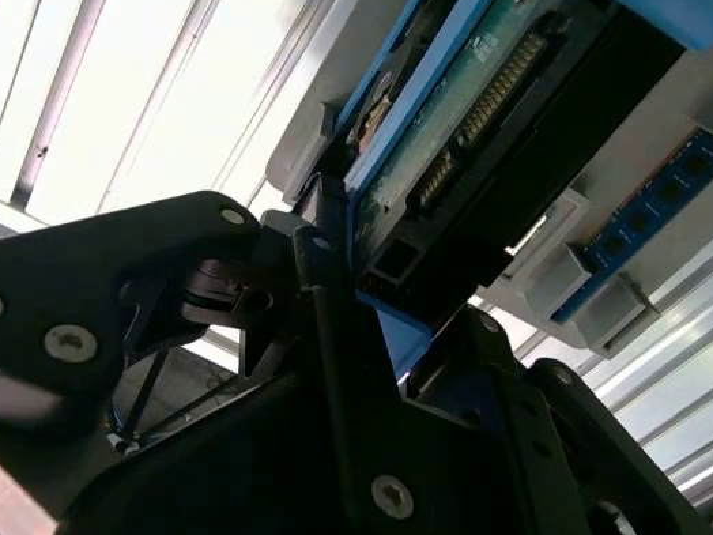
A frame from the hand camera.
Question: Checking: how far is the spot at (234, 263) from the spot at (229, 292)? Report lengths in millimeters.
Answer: Close to 6 mm.

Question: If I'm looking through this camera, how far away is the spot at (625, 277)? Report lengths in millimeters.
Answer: Depth: 281 mm.

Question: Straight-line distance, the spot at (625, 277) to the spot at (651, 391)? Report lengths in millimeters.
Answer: Around 103 mm.

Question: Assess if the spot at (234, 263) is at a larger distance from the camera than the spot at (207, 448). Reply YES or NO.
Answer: YES.

